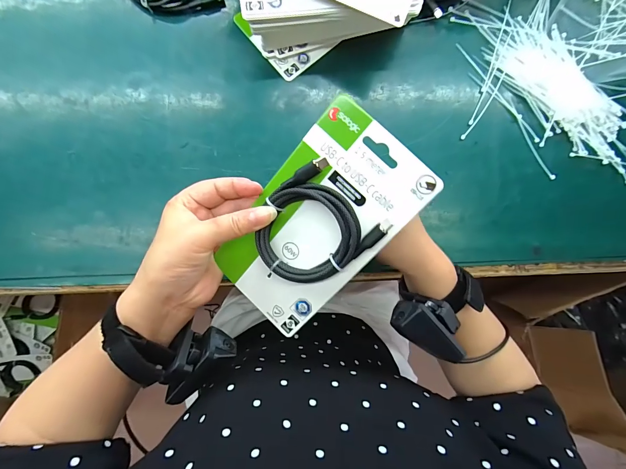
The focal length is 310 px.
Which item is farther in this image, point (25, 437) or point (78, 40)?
point (78, 40)

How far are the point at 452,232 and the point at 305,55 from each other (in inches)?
10.54

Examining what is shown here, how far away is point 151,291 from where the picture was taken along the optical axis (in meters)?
0.225

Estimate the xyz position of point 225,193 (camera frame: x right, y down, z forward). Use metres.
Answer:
(-0.072, -0.034, 0.254)

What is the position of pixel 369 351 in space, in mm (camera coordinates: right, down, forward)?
(74, 154, 403)

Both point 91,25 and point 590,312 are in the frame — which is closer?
point 91,25

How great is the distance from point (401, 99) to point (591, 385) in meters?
0.819

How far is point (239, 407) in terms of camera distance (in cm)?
24.1

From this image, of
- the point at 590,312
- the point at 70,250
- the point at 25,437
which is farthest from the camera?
the point at 590,312

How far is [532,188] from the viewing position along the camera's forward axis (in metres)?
0.365

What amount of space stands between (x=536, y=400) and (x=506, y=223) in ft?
0.601

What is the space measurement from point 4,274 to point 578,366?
106.7cm

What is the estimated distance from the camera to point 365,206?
230 millimetres

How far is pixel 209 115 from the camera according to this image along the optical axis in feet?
1.130

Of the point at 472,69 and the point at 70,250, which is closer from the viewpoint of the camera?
the point at 70,250

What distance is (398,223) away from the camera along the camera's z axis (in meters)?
0.226

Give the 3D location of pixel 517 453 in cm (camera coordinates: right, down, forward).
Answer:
(16.1, 17.3, 24.2)

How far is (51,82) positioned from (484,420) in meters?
0.554

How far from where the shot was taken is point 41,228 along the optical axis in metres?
0.319

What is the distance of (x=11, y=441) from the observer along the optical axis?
9.37 inches

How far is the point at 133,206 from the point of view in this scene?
0.334m

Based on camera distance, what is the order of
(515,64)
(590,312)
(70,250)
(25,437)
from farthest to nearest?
(590,312) > (515,64) > (70,250) > (25,437)

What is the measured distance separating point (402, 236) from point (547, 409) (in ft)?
0.689
